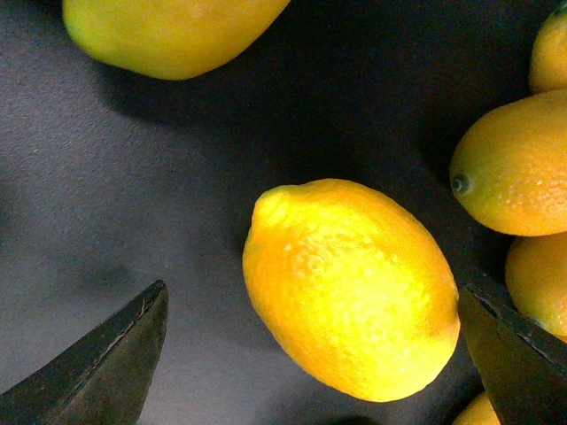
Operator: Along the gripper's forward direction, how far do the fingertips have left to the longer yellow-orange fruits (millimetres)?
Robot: 50
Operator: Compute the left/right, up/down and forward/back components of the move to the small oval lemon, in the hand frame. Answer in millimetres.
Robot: right by 10; up by 7; back by 3
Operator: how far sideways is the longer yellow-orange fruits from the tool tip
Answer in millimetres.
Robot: right by 81
